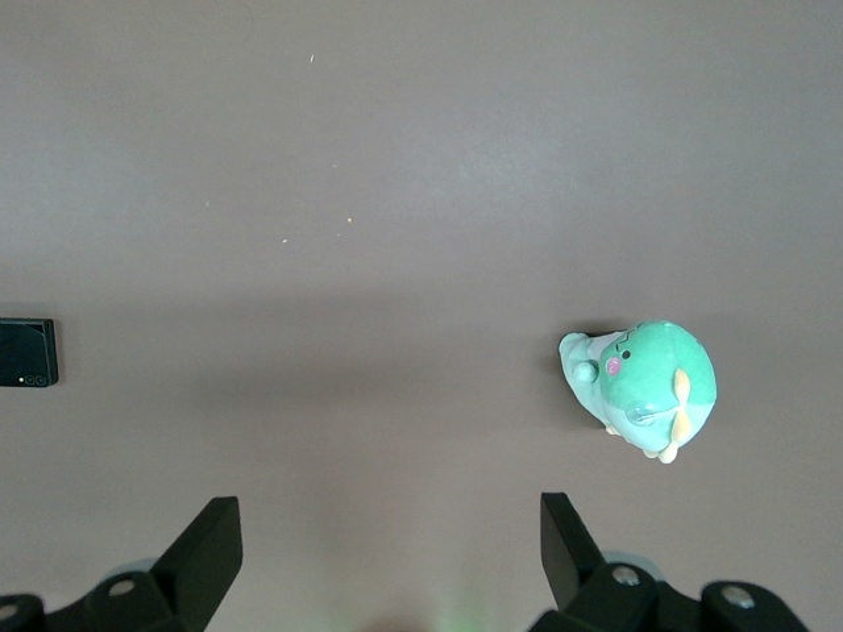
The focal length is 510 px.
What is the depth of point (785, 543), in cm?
67.5
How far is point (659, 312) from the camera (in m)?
0.62
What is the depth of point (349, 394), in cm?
63.5
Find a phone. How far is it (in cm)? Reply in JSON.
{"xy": [27, 352], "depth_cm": 60.7}
